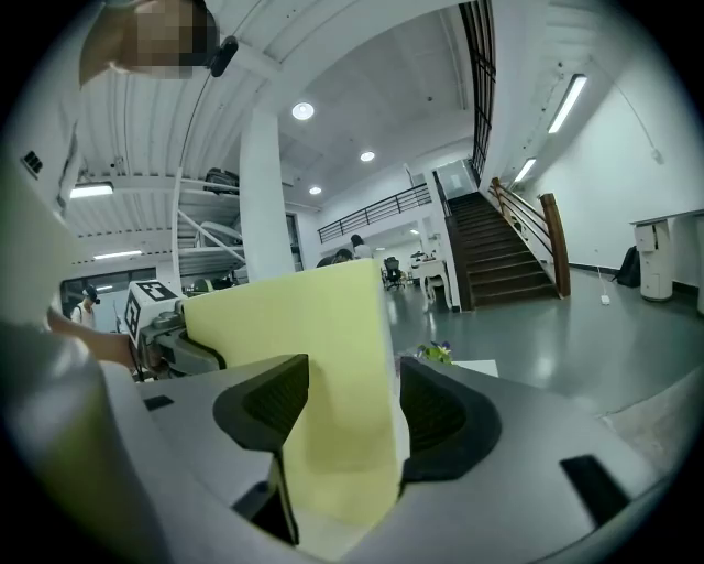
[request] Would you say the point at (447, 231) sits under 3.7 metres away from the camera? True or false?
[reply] True
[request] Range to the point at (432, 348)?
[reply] 299 millimetres
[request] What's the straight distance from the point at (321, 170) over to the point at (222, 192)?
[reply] 6326 millimetres
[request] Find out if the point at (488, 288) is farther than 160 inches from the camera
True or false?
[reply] False
